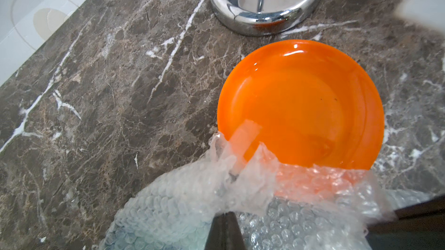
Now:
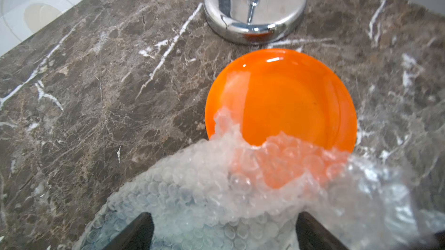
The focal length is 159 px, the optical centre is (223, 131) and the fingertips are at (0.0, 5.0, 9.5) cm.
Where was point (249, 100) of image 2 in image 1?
[262, 101]
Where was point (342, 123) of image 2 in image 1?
[368, 122]
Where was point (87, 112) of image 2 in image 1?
[103, 120]
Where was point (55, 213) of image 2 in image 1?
[86, 217]
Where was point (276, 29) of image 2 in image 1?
[290, 16]
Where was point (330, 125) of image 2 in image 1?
[354, 124]
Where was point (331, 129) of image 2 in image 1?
[354, 128]
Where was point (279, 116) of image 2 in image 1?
[295, 116]
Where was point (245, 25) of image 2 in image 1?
[255, 15]
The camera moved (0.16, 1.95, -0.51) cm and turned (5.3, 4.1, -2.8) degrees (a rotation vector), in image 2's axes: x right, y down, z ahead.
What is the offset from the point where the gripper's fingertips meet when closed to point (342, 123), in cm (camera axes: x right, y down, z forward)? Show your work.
In image 1: (368, 122)
Lens distortion: small
Corrected for the turn = (368, 122) rotated by (-5.3, -4.1, 2.8) degrees = (348, 143)
Disparity in y = 143 − 123 = 20 px
Pixels from centre = 143 − 131 = 12 px
Depth = (focal length × move down − pixels from centre × move ahead) / disparity = (159 × 1.95 − 12 × (-0.51)) / 20 = (310.05 − (-6.12)) / 20 = 316.17 / 20 = 15.8 cm
Right of the camera = (x − centre x) × depth / focal length = (342 − 223) × 15.8 / 159 = 11.8 cm
Down from the camera = (y − centre y) × depth / focal length = (123 − 131) × 15.8 / 159 = -0.8 cm
From the fingertips = (right, down, depth) − fingertips = (11.8, -0.8, 15.8) − (0.0, 5.0, 9.5) = (11.8, -5.8, 6.3) cm
Would closing now pinch that exact spot? no
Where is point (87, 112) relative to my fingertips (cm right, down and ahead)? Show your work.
In image 1: (103, 120)
Lens distortion: small
Corrected for the turn = (103, 120) rotated by (-5.3, -4.1, 2.8) degrees = (85, 128)
Disparity in y = 128 − 112 = 16 px
Pixels from centre = 128 − 131 = -3 px
Depth = (focal length × move down − pixels from centre × move ahead) / disparity = (159 × 1.95 − (-3) × (-0.51)) / 16 = (310.05 − 1.53) / 16 = 308.52 / 16 = 19.3 cm
Right of the camera ≈ -16.5 cm
Down from the camera ≈ -2.1 cm
From the fingertips = (right, down, depth) − fingertips = (-16.5, -2.1, 19.3) − (0.0, 5.0, 9.5) = (-16.5, -7.1, 9.8) cm
Would closing now pinch that exact spot? no
